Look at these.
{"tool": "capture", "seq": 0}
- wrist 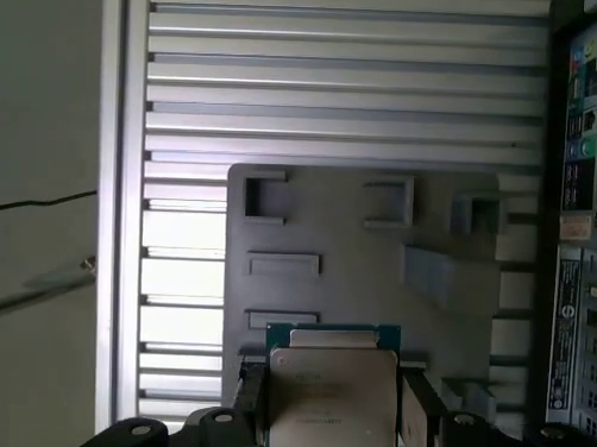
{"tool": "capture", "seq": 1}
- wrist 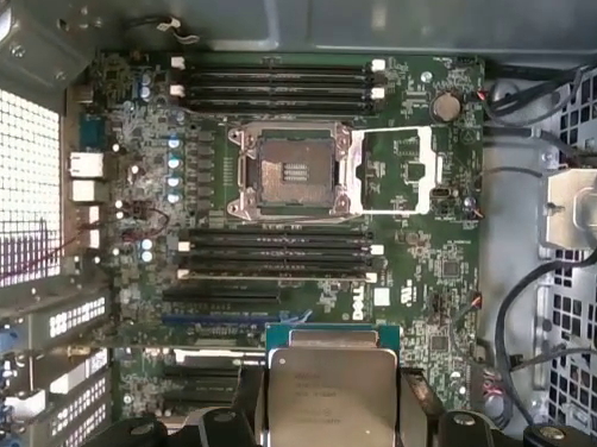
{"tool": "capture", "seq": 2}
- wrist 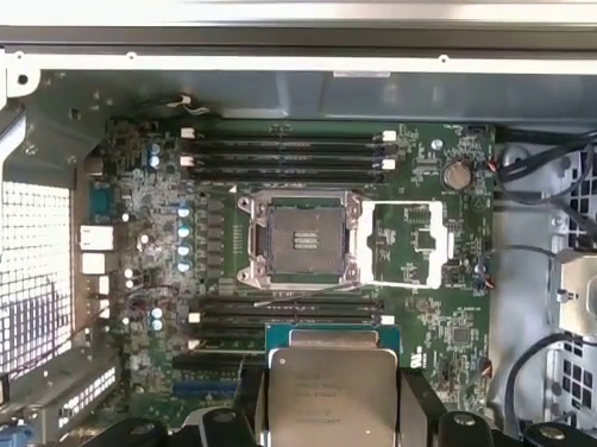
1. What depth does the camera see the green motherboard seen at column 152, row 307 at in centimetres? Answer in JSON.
{"answer_cm": 35.7}
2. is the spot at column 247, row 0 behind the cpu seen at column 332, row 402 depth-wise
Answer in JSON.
{"answer": true}
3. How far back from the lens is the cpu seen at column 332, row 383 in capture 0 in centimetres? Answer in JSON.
{"answer_cm": 15.5}
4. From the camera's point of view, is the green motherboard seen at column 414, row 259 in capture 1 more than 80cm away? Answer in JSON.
{"answer": false}
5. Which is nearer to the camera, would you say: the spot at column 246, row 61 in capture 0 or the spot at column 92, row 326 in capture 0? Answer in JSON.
{"answer": "spot at column 246, row 61 in capture 0"}
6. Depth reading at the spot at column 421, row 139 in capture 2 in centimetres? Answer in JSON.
{"answer_cm": 35.9}
